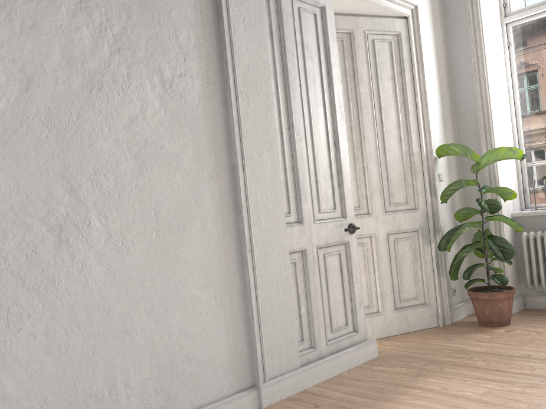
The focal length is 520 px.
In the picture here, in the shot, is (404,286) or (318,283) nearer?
(318,283)

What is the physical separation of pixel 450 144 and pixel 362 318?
185 centimetres

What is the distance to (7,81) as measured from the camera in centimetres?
227

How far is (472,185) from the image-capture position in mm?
4674

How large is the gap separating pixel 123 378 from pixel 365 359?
1.95 metres

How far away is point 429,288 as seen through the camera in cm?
470

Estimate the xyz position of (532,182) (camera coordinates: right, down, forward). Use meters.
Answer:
(2.51, -0.21, 5.11)

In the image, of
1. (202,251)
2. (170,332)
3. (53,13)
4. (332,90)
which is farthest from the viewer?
(332,90)

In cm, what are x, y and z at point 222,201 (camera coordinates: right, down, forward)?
(-30, -2, 306)

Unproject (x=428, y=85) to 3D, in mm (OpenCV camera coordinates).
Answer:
(1458, -1112, 4944)

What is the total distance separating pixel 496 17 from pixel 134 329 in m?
4.70

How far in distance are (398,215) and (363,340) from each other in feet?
4.04

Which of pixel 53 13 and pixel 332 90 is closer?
pixel 53 13

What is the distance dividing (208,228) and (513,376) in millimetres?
2090

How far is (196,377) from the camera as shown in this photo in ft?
9.24

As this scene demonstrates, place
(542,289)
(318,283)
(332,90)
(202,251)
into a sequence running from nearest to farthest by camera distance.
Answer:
1. (202,251)
2. (318,283)
3. (332,90)
4. (542,289)

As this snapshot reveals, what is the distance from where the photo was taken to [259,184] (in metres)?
3.28

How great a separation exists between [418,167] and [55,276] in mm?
3387

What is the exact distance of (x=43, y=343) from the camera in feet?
7.44

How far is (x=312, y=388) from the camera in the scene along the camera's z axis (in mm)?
3376

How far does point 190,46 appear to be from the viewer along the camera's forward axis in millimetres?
2996

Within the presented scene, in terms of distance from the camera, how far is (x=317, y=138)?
3787mm

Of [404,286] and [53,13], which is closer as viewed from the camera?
[53,13]
